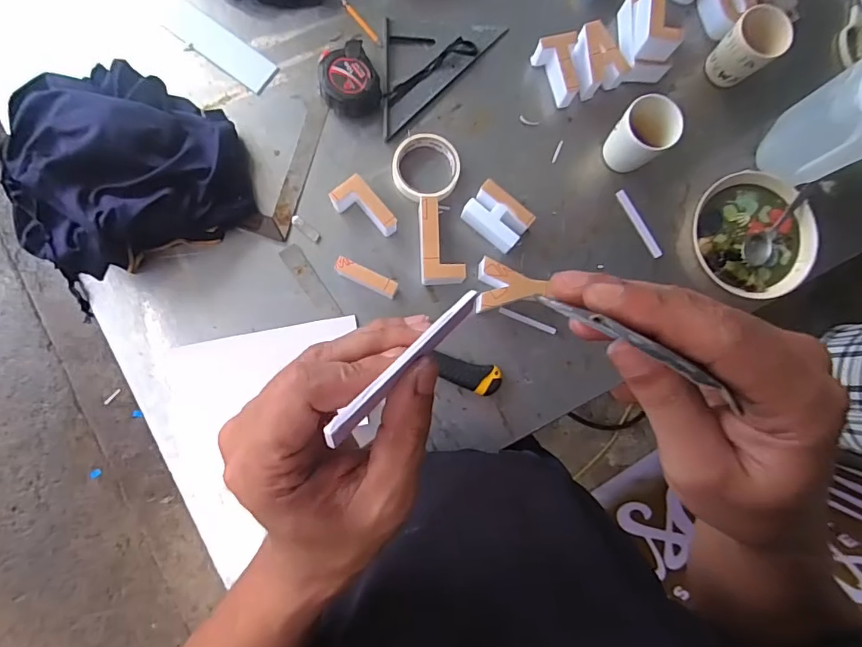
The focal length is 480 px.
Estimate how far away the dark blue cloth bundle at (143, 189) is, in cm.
58.4
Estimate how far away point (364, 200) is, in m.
0.608
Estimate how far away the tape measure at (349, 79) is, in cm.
64.9
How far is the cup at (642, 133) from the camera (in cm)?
64.0
